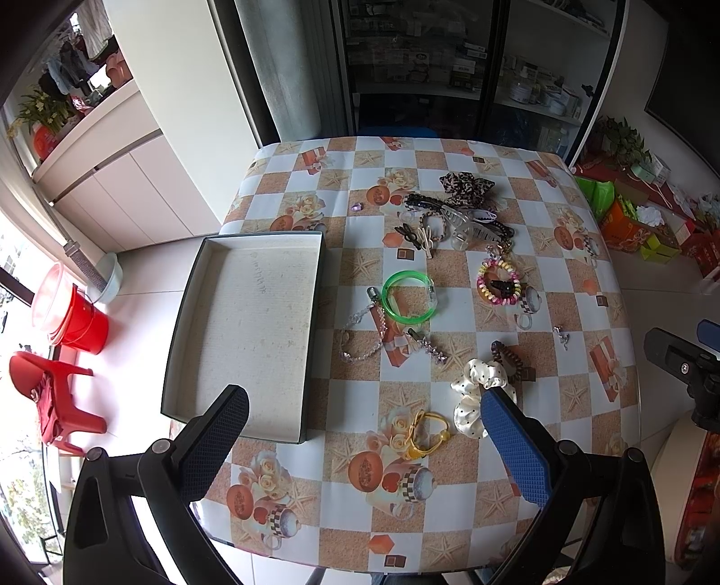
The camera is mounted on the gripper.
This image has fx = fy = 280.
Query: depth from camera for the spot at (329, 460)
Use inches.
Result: Close to 11.9in.
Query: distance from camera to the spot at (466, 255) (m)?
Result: It's 0.403m away.
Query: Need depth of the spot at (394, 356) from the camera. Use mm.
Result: 350mm or so.
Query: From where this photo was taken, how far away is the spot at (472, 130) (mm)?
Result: Approximately 854mm.
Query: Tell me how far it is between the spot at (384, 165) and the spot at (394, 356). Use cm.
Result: 37.6cm
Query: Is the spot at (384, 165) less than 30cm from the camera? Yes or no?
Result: No
